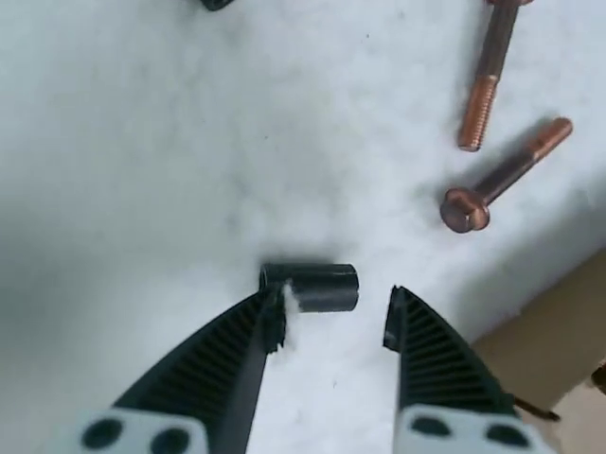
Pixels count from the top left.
<question>What's the distance to the surface at column 259, row 433 from the camera position? Use a full sentence.</question>
<answer>The camera depth at the surface at column 259, row 433 is 15.9cm.</answer>
<question>Which is nearer to the camera, would you say: the box at column 554, row 345 or the surface at column 187, row 409? Use a full sentence.</question>
<answer>Measured from the camera, the closer of the box at column 554, row 345 and the surface at column 187, row 409 is the surface at column 187, row 409.</answer>
<question>I'd like the distance from the camera to the surface at column 408, row 240. Use a full sentence.</question>
<answer>In this image, the depth of the surface at column 408, row 240 is roughly 17.4cm.</answer>
<question>Which sits closer to the camera, the surface at column 543, row 267 or the surface at column 360, row 52, in this frame? Use a full sentence.</question>
<answer>Of the two, the surface at column 543, row 267 and the surface at column 360, row 52, the one nearest the camera is the surface at column 360, row 52.</answer>
<question>Distance of the surface at column 311, row 46 from the lens? Use a full sentence.</question>
<answer>From the lens, the surface at column 311, row 46 is about 16.0cm away.</answer>
<question>Say whether the surface at column 371, row 351 is located less than 10cm from the camera that shot this. Reply YES or NO.</question>
<answer>NO</answer>
